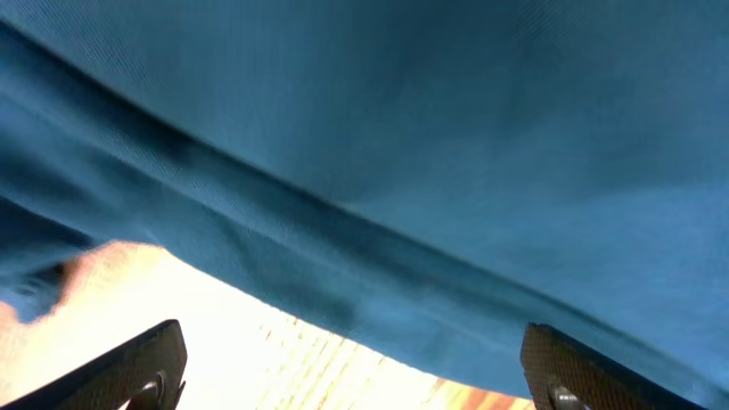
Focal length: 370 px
The remaining forward travel before the fingers are even with the blue fabric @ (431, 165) is 6.2 cm.
To bring the tool in line with the blue fabric, nudge it right.
For the fingers to point right at the blue fabric, the wrist-cam view says move up.
